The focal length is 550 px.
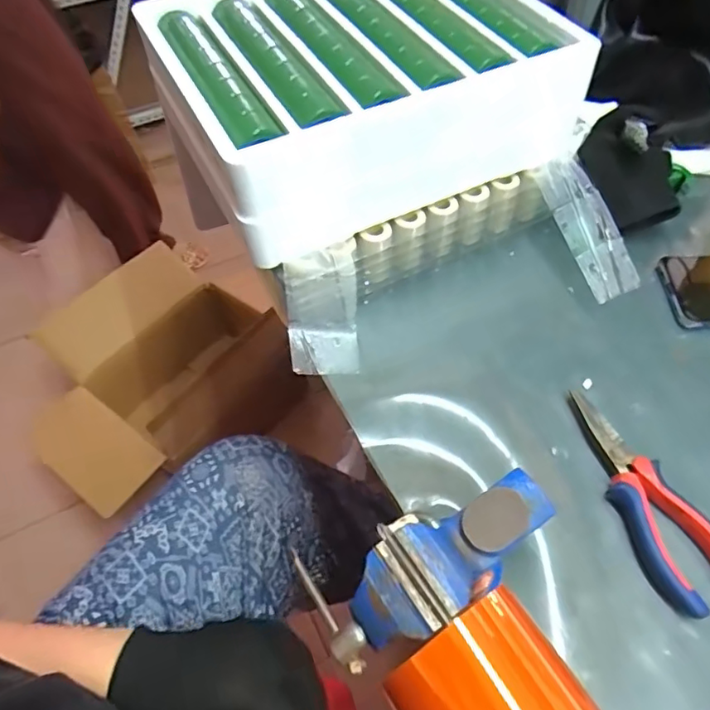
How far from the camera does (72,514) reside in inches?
44.14

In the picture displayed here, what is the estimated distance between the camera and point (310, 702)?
40.3cm

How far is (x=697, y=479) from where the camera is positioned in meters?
0.38

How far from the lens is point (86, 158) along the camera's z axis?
1.24 meters

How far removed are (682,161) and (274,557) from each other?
55.8cm

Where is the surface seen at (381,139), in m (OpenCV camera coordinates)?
(0.020, -0.155, 0.392)

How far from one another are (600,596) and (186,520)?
0.35 meters

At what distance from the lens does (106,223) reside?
4.685 feet

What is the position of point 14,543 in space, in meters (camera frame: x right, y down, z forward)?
(-0.644, 0.359, 1.120)

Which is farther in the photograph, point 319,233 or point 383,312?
point 383,312

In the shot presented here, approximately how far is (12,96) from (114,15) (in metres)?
0.69

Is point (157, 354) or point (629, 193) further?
point (157, 354)

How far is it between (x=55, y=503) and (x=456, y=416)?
1.01 meters

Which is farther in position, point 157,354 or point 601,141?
point 157,354

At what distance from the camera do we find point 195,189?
0.70 m

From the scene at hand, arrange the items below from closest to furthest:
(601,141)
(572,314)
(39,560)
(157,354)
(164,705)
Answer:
1. (164,705)
2. (572,314)
3. (601,141)
4. (39,560)
5. (157,354)

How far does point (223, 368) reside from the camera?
3.240 ft

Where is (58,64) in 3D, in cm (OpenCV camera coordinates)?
(-52.0, -51.5, 100.8)

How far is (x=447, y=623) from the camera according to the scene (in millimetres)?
264

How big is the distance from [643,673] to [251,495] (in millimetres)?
352

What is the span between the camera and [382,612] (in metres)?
0.28

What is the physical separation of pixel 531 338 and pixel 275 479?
0.944ft

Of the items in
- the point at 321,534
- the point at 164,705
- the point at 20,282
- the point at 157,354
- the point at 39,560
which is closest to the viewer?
the point at 164,705
